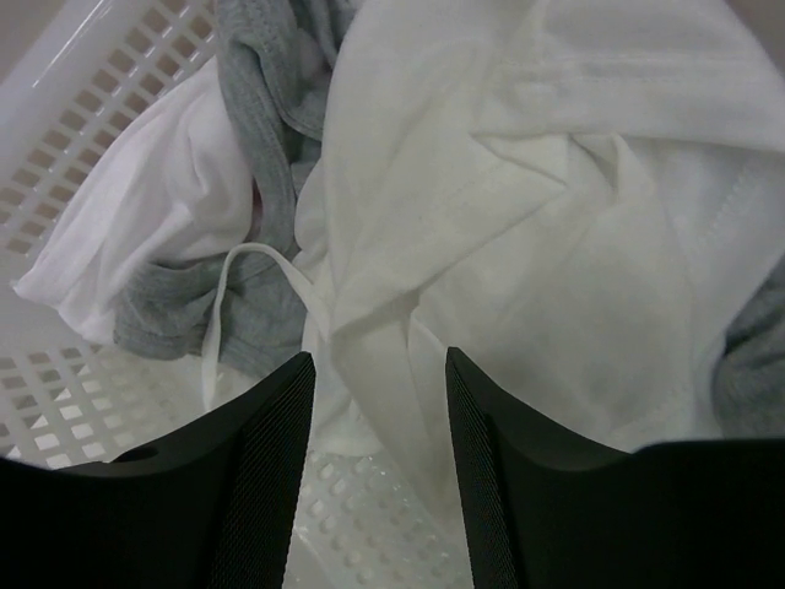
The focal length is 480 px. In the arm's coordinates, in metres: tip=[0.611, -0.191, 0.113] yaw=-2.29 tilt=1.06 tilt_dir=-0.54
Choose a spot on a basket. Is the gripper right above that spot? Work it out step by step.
Basket: pixel (80, 401)
Going straight down, the gripper lands at: (399, 362)
Offset right in the image ≈ -0.151 m
Offset up in the image ≈ -0.014 m
Image right, in the arm's axes = (cos(yaw), sin(yaw)) = (cos(-2.29), sin(-2.29)) = (-0.659, -0.752)
Image up, in the arm's axes = (-sin(yaw), cos(yaw)) = (0.752, -0.659)
Move = offset right × image right + offset up × image up = -0.151 × (-0.659, -0.752) + (-0.014) × (0.752, -0.659) = (0.089, 0.123) m
New position = tip + move = (0.611, -0.191) + (0.089, 0.123) = (0.700, -0.068) m
Distance to move = √(0.089² + 0.123²) = 0.152 m
Lined up (within 0.02 m)? 0.152 ≥ 0.02, so no
